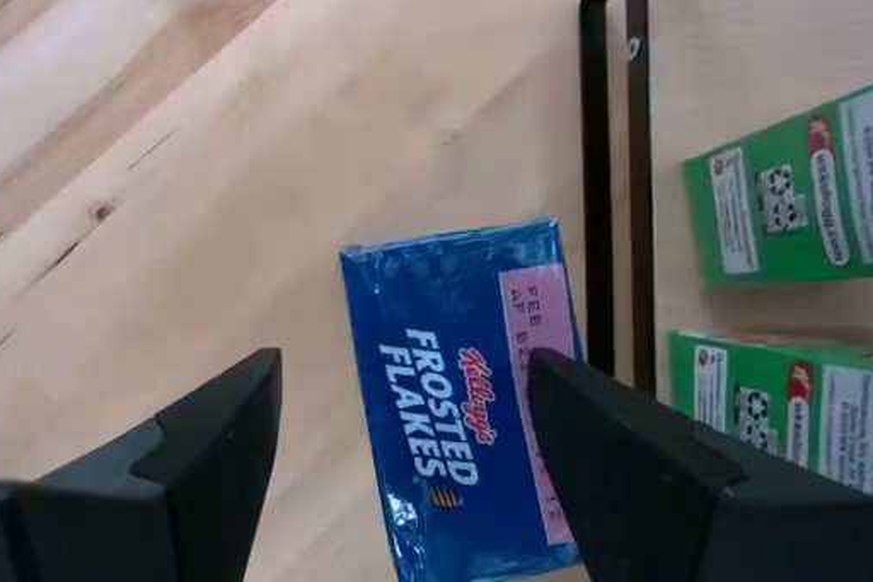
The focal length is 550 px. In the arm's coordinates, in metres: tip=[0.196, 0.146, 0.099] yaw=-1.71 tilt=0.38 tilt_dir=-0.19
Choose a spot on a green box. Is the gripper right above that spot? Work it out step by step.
Green box: pixel (795, 190)
Where the gripper would land: (382, 334)
Error right in the picture ~ 0.103 m
Error up in the picture ~ 0.042 m
Picture right, in the arm's axes = (cos(yaw), sin(yaw)) = (cos(-1.71), sin(-1.71)) = (-0.139, -0.990)
Picture up, in the arm's axes = (-sin(yaw), cos(yaw)) = (0.990, -0.139)
Move = error right * picture right + error up * picture up = 0.103 * (-0.139, -0.990) + 0.042 * (0.990, -0.139) = (0.027, -0.108) m
Target = tip + move = (0.196, 0.146) + (0.027, -0.108) = (0.223, 0.038) m
Length of the move = sqrt(0.027**2 + (-0.108)**2) = 0.111 m
Lined up (within 0.02 m)? 0.111 >= 0.02, so no
